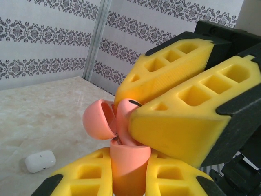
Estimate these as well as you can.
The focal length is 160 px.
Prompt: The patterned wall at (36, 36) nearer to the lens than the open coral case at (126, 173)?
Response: No.

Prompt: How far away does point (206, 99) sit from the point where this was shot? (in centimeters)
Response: Around 6.8 centimeters.

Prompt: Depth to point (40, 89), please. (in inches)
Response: Around 25.6 inches.

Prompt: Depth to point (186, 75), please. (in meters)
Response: Around 0.093 meters.

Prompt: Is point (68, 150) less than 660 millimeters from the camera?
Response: Yes.

